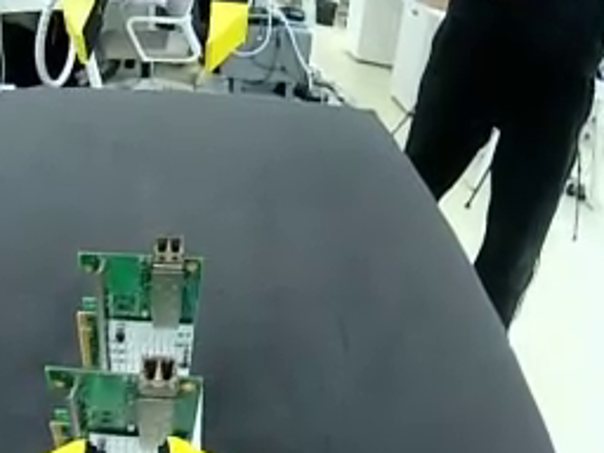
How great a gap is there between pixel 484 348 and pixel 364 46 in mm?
3921

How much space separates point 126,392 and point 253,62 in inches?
101.83

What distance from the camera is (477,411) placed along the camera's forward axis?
1.261 feet

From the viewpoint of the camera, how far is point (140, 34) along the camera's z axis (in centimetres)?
246.1

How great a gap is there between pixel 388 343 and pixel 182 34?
8.146ft

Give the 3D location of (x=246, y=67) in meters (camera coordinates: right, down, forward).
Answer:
(-0.263, -0.858, 2.601)

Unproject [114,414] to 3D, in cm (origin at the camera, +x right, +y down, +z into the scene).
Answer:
(-7.6, 7.9, 18.8)

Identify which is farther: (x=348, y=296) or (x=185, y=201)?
(x=185, y=201)

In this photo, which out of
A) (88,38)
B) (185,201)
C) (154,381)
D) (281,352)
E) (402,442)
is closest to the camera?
(154,381)

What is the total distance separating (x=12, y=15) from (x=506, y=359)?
8.518 ft

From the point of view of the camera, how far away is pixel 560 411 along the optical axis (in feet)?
4.67

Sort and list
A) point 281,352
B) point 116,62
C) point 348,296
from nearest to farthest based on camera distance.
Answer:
point 281,352, point 348,296, point 116,62

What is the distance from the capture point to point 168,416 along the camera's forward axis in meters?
0.19

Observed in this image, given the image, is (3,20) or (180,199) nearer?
(180,199)

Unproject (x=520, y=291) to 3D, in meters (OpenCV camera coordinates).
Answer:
(0.597, 0.154, 1.243)

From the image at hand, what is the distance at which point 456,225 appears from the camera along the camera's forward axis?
2235 mm

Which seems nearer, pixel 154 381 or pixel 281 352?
pixel 154 381

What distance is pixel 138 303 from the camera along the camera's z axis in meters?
0.26

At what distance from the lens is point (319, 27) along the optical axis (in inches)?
194.84

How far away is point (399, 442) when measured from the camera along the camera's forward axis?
0.35 meters

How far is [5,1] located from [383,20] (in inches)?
114.55

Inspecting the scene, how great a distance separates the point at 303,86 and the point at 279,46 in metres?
0.27

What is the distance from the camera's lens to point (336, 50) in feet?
13.89
